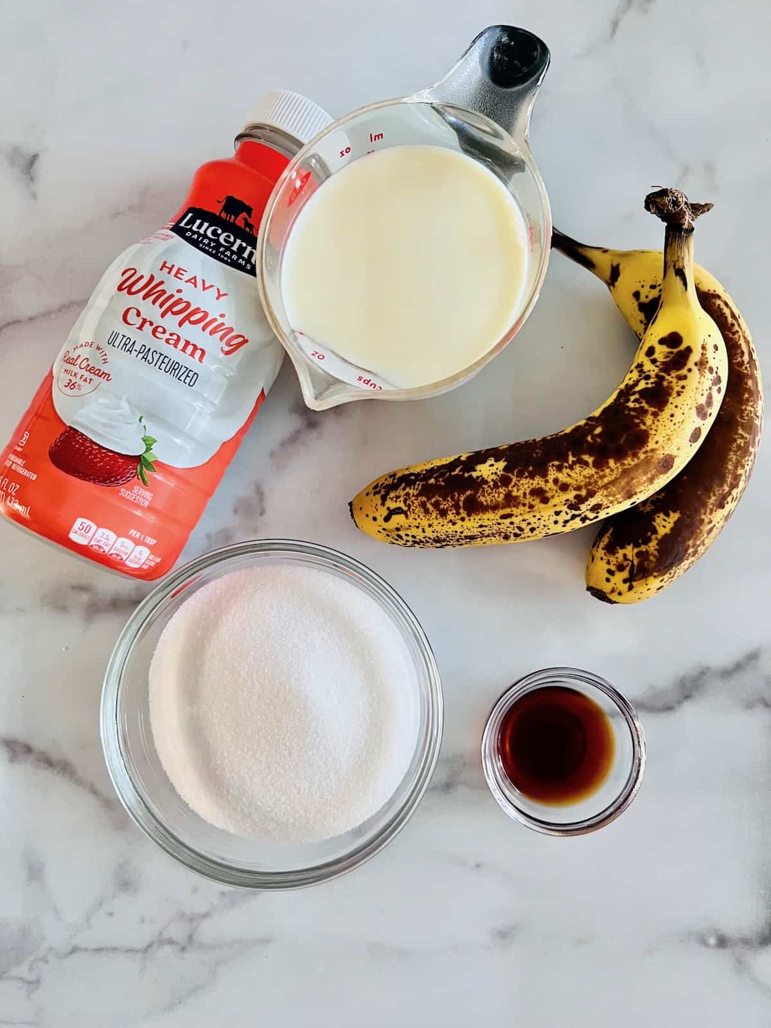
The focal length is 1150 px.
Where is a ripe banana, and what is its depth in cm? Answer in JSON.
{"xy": [709, 472], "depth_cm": 44.8}
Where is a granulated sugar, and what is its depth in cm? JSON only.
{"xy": [283, 704], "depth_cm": 44.3}
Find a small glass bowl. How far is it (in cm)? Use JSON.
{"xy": [162, 795], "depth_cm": 47.6}
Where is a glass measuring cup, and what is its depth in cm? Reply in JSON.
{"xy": [417, 118], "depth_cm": 44.2}
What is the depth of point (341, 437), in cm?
49.4
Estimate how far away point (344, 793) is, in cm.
44.8
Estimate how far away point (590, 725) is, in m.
0.495
